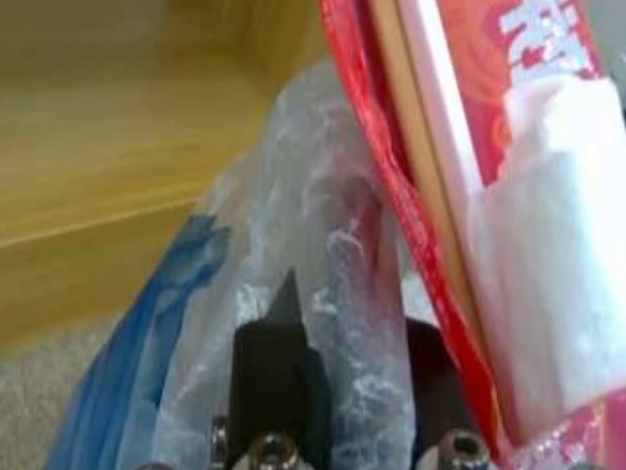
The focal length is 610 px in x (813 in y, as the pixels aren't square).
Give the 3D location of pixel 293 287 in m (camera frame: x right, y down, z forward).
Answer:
(-0.004, 0.009, 0.132)

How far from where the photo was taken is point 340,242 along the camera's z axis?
0.450 ft

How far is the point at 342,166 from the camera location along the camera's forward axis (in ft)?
0.487

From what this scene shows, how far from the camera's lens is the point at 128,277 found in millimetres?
515

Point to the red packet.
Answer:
(472, 29)

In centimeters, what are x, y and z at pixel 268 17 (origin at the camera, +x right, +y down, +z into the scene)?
(-5.2, -18.6, 70.4)

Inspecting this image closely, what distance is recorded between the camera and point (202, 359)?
0.448ft

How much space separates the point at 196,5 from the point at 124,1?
0.101 metres

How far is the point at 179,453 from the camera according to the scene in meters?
0.128

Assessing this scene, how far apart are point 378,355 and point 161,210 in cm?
41.4

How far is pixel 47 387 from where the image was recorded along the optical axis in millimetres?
461

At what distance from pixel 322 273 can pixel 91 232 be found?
37.7cm

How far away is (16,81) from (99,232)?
161 mm

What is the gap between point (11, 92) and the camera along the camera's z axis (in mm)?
528

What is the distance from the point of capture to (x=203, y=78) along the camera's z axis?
2.202 feet
